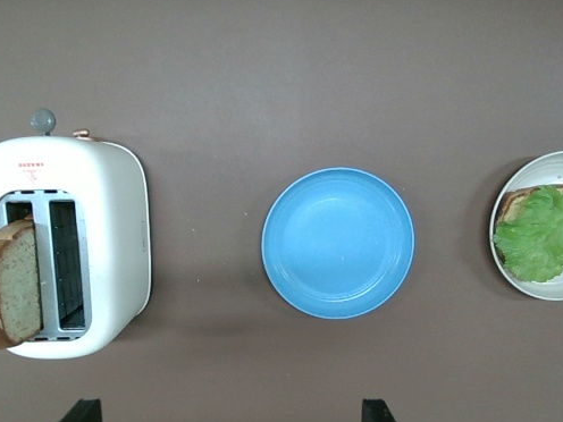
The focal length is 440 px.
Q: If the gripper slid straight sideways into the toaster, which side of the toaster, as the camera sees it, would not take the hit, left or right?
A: left
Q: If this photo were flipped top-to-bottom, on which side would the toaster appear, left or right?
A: left
